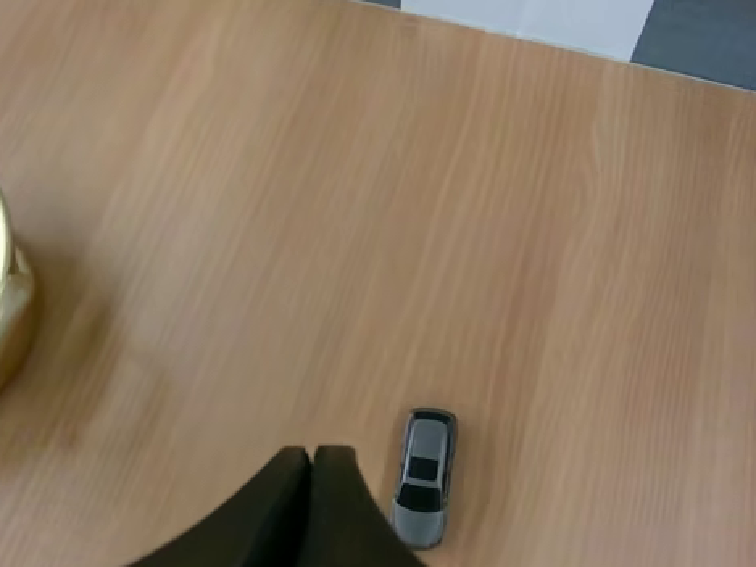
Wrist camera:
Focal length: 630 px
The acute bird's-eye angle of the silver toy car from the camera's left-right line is 81°.
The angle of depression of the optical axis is 68°.
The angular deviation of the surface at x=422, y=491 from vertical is 71°.
